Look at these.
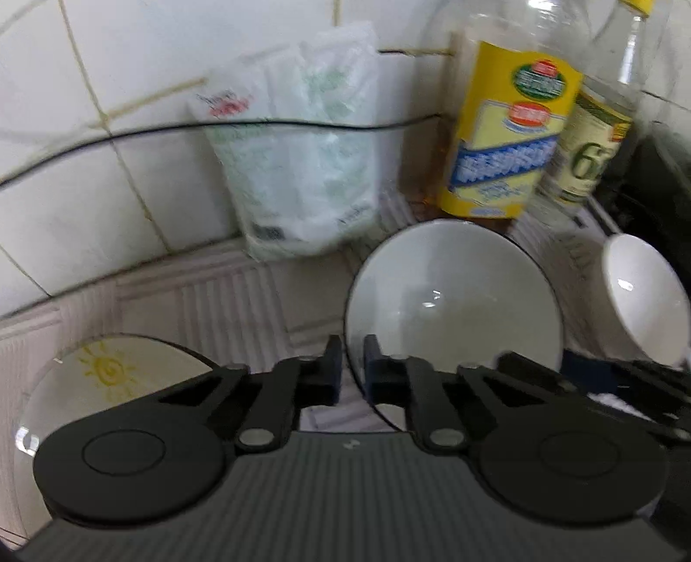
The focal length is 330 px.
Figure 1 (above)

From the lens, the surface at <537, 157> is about 172 mm away.
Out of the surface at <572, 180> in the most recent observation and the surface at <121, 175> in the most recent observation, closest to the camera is the surface at <121, 175> in the most recent observation.
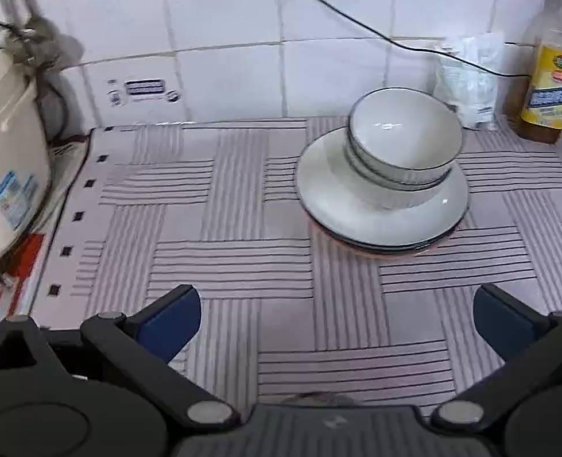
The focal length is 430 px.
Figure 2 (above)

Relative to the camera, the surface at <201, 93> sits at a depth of 599 mm.
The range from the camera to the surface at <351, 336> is 403 mm.
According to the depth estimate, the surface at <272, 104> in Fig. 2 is 616 mm from the camera.
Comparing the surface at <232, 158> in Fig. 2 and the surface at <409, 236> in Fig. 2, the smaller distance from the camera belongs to the surface at <409, 236> in Fig. 2.
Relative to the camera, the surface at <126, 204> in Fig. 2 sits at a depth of 534 mm.
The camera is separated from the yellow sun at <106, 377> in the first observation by 148 mm.
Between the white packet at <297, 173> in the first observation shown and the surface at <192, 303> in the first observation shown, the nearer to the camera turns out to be the white packet at <297, 173> in the first observation shown.
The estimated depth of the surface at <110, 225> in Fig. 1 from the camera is 197 mm.
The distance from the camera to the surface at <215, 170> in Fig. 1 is 201 mm.
